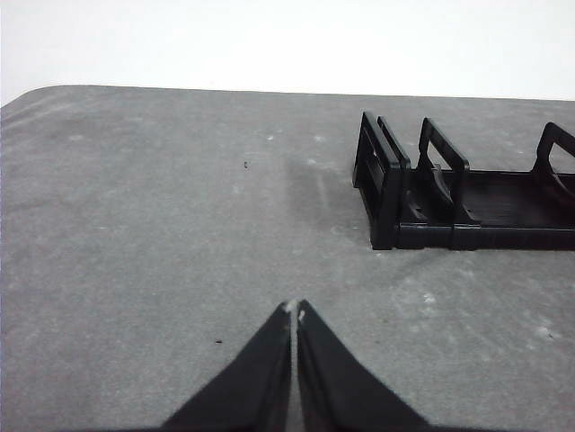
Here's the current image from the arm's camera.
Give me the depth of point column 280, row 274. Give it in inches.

12.2

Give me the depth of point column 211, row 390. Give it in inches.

3.0

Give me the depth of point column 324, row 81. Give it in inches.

27.7

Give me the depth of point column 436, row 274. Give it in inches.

12.5

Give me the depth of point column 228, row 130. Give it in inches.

21.5

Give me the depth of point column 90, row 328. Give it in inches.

10.2

